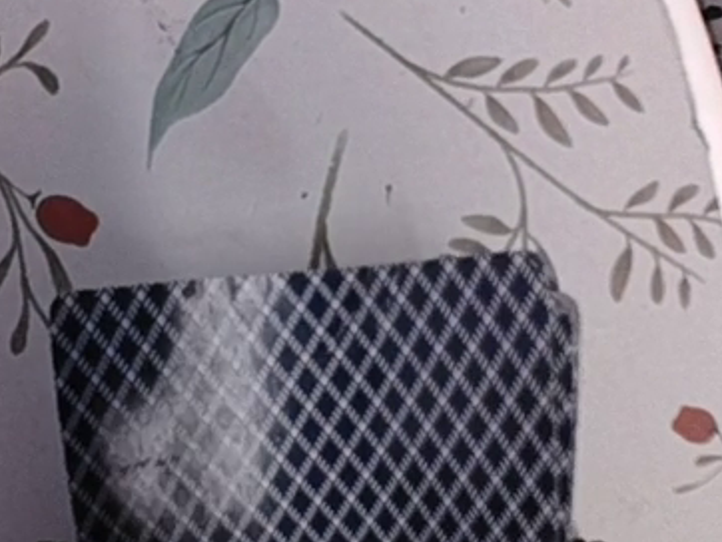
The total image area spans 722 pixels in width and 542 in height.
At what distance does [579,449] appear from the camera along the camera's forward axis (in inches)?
3.88

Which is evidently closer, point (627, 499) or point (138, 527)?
point (138, 527)

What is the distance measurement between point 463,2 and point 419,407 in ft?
0.200

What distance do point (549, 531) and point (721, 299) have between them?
0.048 m

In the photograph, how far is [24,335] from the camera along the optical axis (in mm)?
96

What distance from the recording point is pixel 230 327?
7.7 centimetres

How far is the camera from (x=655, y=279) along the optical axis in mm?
99

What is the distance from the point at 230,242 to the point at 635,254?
61 mm

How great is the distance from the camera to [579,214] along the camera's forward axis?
0.098m

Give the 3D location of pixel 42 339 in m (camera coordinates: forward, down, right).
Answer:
(0.097, 0.011, -0.049)

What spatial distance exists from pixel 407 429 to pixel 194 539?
3.0 cm

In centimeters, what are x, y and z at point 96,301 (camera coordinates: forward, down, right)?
(7.6, 0.4, -3.1)

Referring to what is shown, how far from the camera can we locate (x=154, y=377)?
77 mm

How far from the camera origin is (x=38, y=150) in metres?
0.096

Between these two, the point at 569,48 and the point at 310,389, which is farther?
the point at 569,48

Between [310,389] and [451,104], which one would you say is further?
[451,104]

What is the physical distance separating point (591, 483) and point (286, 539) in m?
0.049

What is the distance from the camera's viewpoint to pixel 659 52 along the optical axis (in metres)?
0.098

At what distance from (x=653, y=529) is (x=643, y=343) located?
0.102 ft

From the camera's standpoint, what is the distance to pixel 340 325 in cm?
7.7

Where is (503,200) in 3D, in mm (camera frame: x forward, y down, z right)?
(98, -10, 21)
